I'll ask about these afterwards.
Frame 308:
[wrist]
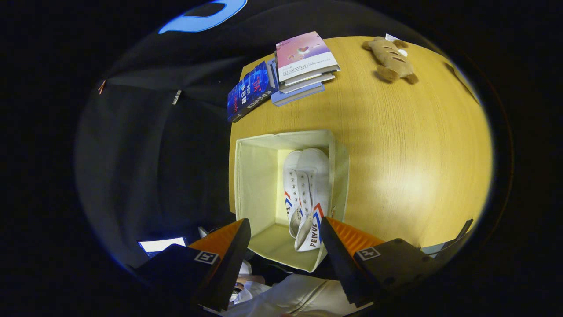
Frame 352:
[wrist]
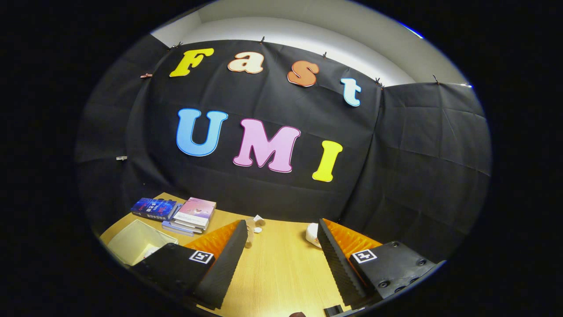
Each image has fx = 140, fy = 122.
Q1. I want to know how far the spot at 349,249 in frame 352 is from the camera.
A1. Somewhere near 7.4 cm.

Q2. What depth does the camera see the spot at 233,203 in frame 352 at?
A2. 70.0 cm or so.

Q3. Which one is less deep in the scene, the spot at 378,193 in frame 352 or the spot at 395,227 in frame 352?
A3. I'd say the spot at 395,227 in frame 352.

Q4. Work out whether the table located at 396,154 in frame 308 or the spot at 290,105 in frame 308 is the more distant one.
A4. The spot at 290,105 in frame 308 is deeper.

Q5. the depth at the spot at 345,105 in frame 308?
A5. Maybe 24.5 cm.

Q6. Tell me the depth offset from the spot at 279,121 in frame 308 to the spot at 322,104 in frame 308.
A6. Depth difference is -6.8 cm.

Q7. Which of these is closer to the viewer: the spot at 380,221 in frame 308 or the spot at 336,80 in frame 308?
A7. Going with the spot at 380,221 in frame 308.

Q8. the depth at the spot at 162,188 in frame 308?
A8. Maybe 46.1 cm.

